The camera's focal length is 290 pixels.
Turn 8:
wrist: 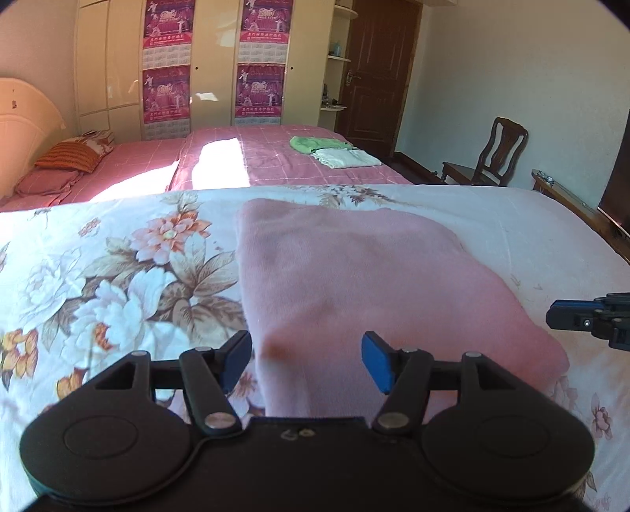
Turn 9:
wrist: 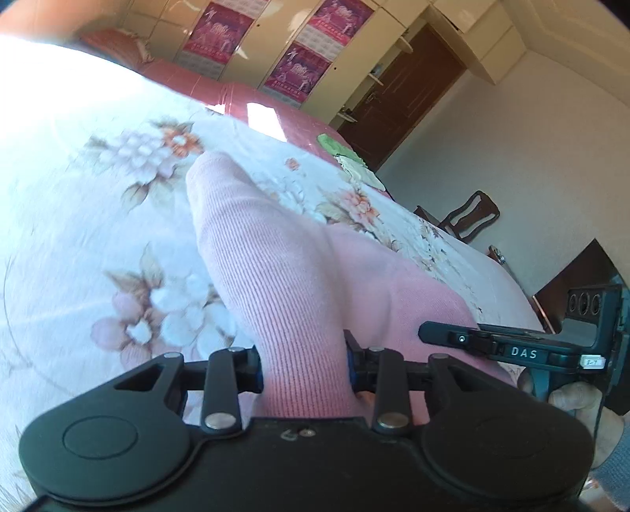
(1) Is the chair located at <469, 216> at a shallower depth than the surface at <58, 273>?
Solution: No.
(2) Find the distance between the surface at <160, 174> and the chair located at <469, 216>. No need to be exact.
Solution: About 2.9 m.
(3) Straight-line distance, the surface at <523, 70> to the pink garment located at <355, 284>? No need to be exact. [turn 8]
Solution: About 2.6 m.
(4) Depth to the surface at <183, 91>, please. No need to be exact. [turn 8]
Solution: About 1.8 m.
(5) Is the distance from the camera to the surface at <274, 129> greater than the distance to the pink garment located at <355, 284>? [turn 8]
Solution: Yes.
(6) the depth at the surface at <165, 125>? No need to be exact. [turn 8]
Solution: About 1.9 m.
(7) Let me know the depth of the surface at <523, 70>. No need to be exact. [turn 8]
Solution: About 1.4 m.
